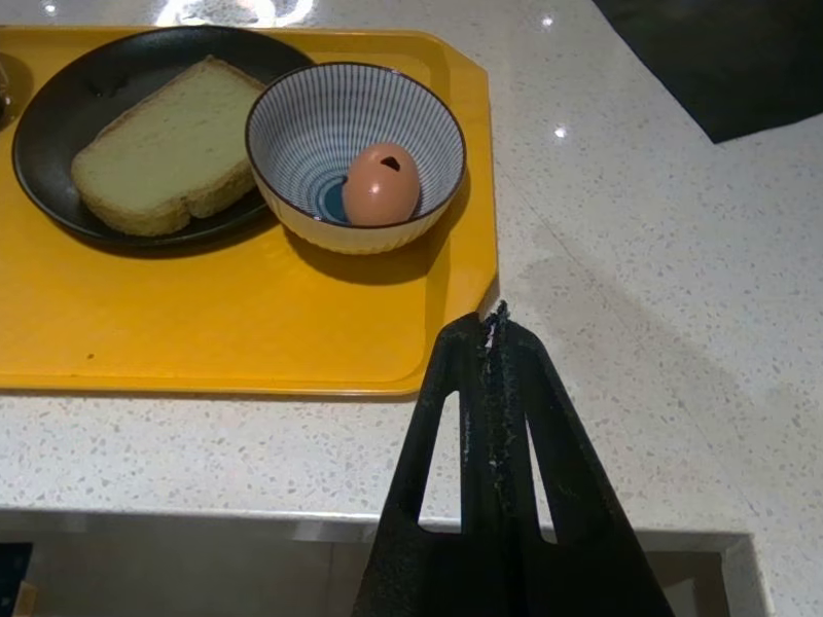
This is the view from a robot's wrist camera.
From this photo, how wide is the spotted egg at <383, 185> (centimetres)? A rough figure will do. 4 centimetres
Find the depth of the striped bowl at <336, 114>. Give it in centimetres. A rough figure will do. About 38 centimetres from the camera.
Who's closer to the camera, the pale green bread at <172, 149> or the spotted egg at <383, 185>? The spotted egg is in front.
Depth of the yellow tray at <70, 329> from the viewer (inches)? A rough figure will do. Roughly 14 inches from the viewpoint.
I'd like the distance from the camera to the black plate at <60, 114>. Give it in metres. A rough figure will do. About 0.43 metres.
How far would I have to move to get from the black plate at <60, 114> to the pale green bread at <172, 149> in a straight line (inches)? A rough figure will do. It's about 4 inches.
